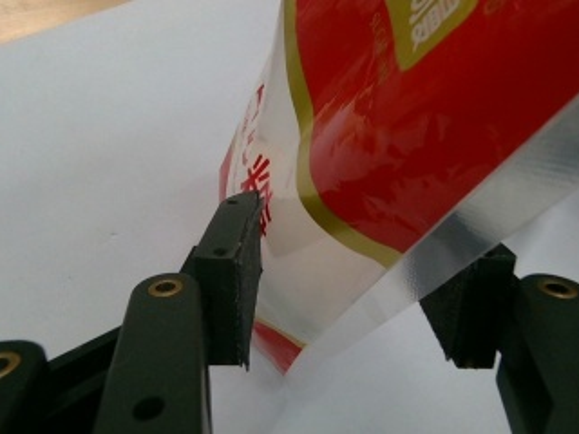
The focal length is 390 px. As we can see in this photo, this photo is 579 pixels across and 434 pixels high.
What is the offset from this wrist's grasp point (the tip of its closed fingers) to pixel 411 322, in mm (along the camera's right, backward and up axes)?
(58, -110, -58)

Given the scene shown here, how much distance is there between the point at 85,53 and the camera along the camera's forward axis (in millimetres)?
271

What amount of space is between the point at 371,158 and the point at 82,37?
0.29 metres

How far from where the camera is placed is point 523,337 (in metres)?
0.07

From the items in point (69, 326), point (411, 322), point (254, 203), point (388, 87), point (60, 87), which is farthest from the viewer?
point (60, 87)

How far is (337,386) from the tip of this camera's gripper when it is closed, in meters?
0.12

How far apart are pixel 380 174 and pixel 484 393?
19.4 cm

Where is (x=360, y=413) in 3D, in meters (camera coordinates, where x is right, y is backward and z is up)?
(0.035, -0.191, -0.096)

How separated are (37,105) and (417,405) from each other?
0.28 metres

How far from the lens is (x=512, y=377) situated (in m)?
0.07

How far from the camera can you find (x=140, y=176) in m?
0.23

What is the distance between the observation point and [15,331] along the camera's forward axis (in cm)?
17.9

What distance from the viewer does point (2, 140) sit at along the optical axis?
22.5 cm

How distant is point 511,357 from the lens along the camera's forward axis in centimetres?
7.1

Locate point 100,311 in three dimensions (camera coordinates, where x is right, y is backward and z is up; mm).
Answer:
(-91, -190, -46)

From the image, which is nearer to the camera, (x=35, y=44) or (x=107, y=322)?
(x=107, y=322)

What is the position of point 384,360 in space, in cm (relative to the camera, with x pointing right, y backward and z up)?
(5.0, -20.7, -7.6)

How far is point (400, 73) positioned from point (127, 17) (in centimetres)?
29.8

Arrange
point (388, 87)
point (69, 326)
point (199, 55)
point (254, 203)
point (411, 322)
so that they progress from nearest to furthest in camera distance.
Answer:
1. point (388, 87)
2. point (254, 203)
3. point (69, 326)
4. point (411, 322)
5. point (199, 55)

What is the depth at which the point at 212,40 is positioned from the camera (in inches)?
11.93

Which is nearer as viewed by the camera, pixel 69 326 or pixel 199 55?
pixel 69 326

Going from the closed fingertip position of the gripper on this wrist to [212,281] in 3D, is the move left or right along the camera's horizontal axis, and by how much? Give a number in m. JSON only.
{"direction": "left", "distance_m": 0.027}

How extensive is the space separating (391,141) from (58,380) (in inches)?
2.68

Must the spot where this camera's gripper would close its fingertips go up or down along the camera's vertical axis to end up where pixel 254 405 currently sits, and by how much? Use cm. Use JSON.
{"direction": "down", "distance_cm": 8.7}

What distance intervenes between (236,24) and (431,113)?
0.30 metres

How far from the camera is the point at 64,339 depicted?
18.2cm

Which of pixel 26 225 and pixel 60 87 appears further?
pixel 60 87
